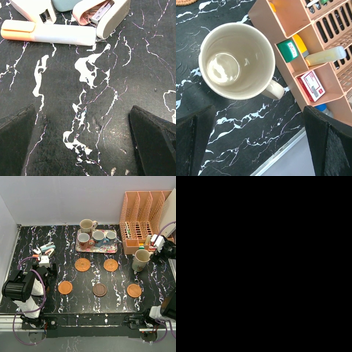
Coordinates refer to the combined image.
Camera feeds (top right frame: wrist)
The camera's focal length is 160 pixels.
Q: Estimate the camera's range to the upright cream mug located at (237, 60). Answer in m. Round it.
A: It's roughly 0.31 meters from the lens.
Q: Please check if the upright cream mug located at (237, 60)'s width goes beyond 0.041 meters. True or false?
A: True.
Q: Between the peach organiser located at (262, 16) and the upright cream mug located at (237, 60), what's the distance (m)? Round it.
A: Around 0.09 meters, point to point.
